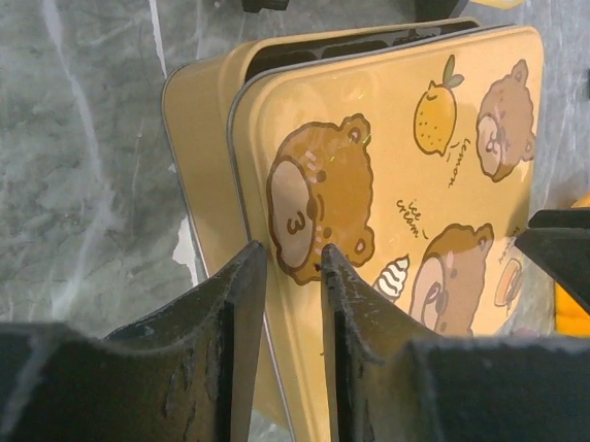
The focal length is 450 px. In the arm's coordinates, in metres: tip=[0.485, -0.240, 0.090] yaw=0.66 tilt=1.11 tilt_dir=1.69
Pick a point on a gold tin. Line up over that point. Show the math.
Gold tin: at (352, 135)
Spot straight below the gripper: (281, 248)
Gap right in the image ≈ 0.026 m
Gap up in the image ≈ 0.040 m
Image right, in the arm's axes = (cos(yaw), sin(yaw)) = (cos(0.66), sin(0.66)) = (0.790, 0.613)
Image up, in the arm's axes = (-sin(yaw), cos(yaw)) = (-0.613, 0.790)
Move = gap right × image right + gap up × image up = 0.026 × (0.790, 0.613) + 0.040 × (-0.613, 0.790) = (-0.004, 0.048) m
New position = tip + move = (0.485, -0.240) + (-0.004, 0.048) = (0.481, -0.192) m
Length of the move = √((-0.004)² + 0.048²) = 0.048 m
Lined up already (within 0.02 m)? 0.048 ≥ 0.02, so no
